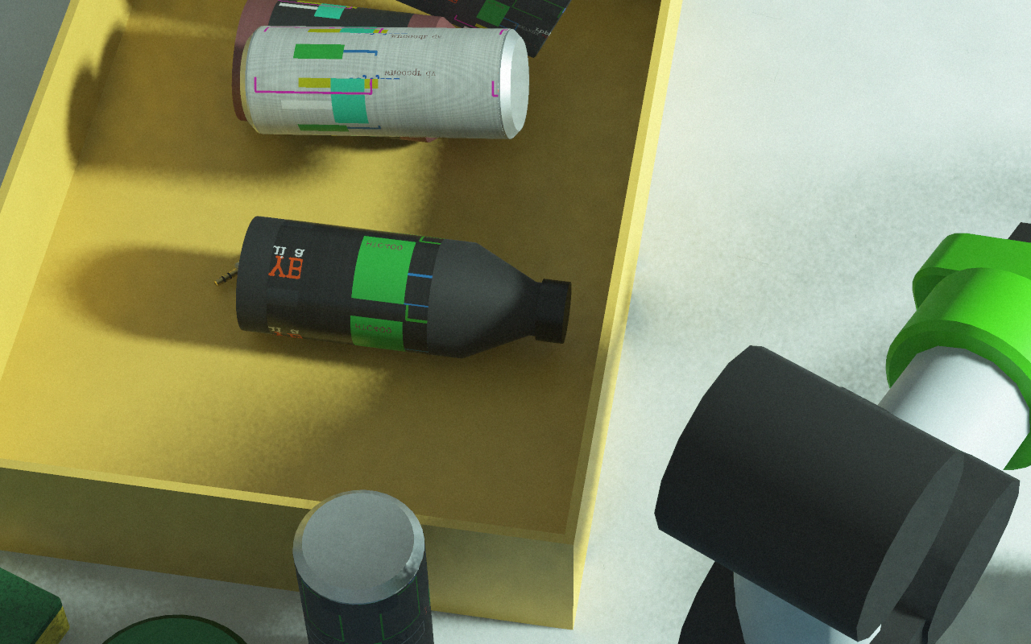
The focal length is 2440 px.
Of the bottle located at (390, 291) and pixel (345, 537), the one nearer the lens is pixel (345, 537).
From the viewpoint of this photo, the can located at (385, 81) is 116.3 centimetres away.
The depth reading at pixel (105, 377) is 118.5 centimetres.
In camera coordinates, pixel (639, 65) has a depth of 129.8 centimetres.
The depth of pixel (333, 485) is 114.6 centimetres.
